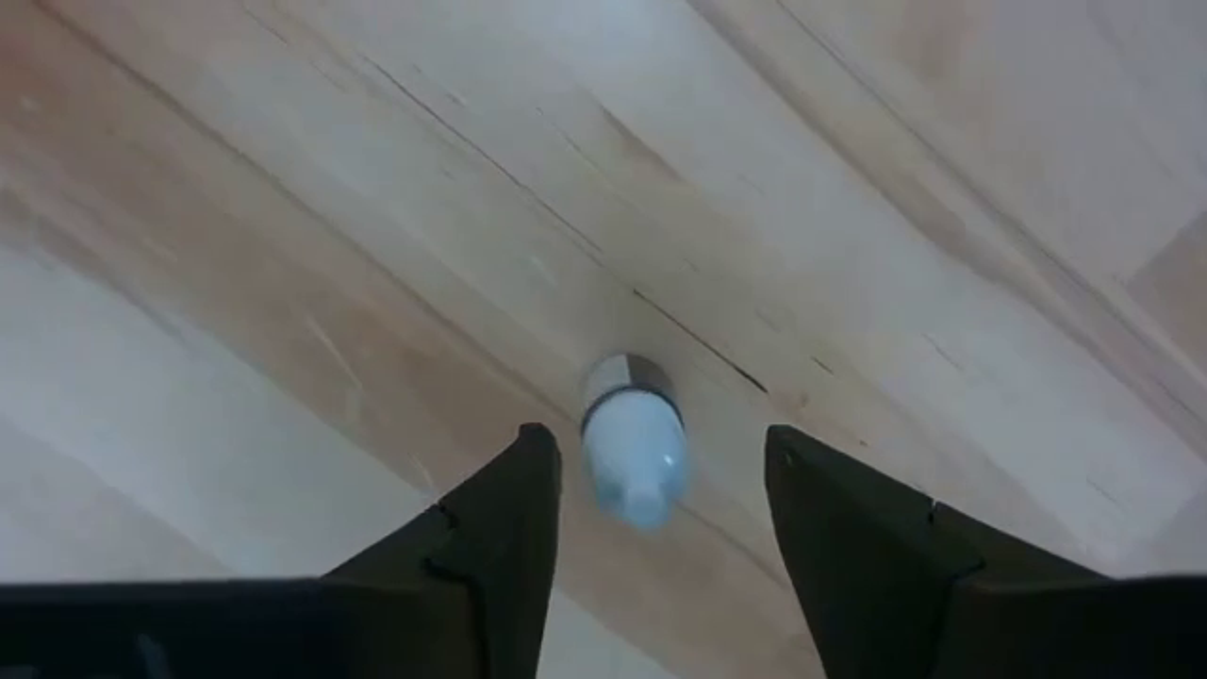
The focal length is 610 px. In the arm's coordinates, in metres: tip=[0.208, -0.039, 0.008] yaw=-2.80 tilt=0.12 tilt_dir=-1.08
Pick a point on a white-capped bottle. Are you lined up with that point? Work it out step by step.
White-capped bottle: at (628, 432)
Where the gripper would land: (664, 446)
Error right in the picture ≈ -0.007 m
Error up in the picture ≈ 0.006 m
Picture right, in the arm's axes = (cos(yaw), sin(yaw)) = (cos(-2.80), sin(-2.80)) = (-0.942, -0.335)
Picture up, in the arm's axes = (-sin(yaw), cos(yaw)) = (0.335, -0.942)
Move = error right × picture right + error up × picture up = -0.007 × (-0.942, -0.335) + 0.006 × (0.335, -0.942) = (0.009, -0.003) m
Target = tip + move = (0.208, -0.039) + (0.009, -0.003) = (0.217, -0.042) m
Distance to move = √(0.009² + (-0.003)²) = 0.009 m
Lined up (within 0.02 m)? 0.009 < 0.02, so yes
